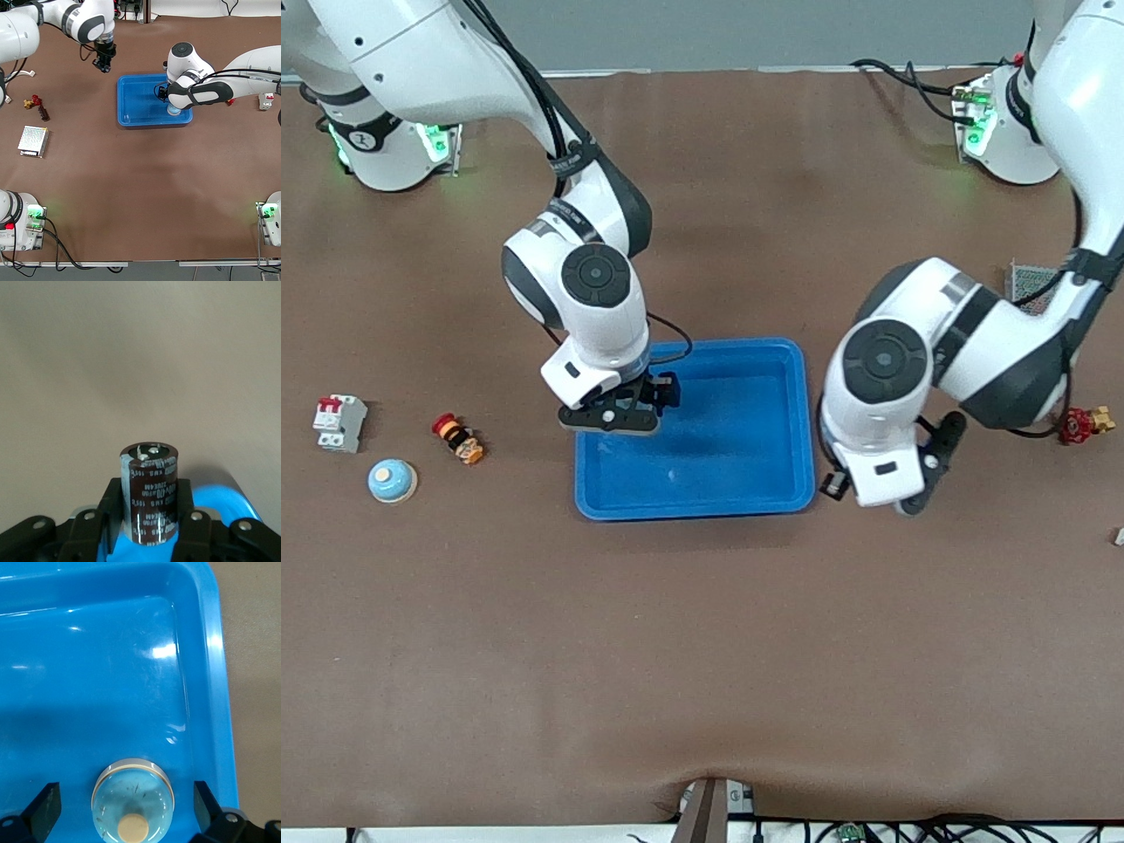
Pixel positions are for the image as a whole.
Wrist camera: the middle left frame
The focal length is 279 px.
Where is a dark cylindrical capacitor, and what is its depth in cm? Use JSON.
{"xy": [150, 493], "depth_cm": 13.4}
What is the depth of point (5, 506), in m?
0.315
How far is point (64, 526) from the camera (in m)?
0.120
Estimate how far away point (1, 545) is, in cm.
9.7
